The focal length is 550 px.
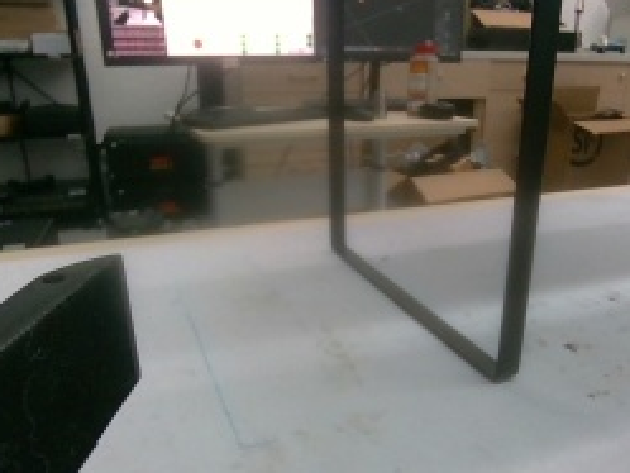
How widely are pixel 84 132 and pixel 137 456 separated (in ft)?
9.251

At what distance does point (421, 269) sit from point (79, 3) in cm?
289.4

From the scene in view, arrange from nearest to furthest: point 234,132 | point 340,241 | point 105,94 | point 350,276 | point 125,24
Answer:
point 350,276 → point 340,241 → point 234,132 → point 125,24 → point 105,94

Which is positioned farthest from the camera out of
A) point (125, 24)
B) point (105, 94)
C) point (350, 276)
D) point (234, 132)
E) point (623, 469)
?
point (105, 94)

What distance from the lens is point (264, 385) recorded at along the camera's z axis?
0.799 feet

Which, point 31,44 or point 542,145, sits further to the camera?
point 31,44

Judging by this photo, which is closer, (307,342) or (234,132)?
(307,342)

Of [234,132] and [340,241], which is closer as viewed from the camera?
[340,241]

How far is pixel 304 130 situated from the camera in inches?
53.48

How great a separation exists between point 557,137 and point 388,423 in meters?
2.776

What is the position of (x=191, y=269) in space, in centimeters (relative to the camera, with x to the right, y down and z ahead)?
(-8.4, 2.3, 37.9)

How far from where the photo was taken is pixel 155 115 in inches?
119.66

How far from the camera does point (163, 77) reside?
3.006 m

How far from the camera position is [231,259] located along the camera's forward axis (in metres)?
0.396

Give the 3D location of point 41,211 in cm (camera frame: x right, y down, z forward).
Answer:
(-120.0, -10.9, 249.4)

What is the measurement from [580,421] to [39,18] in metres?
2.955

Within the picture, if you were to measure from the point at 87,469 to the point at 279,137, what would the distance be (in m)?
1.192

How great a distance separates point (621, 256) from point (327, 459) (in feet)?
0.998

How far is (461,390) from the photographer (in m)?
0.235

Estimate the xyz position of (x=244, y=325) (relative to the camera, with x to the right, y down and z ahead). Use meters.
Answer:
(-0.038, 0.048, 0.299)

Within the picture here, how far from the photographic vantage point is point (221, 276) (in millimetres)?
365

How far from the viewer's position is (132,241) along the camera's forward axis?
0.437 metres

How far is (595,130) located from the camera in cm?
252.0
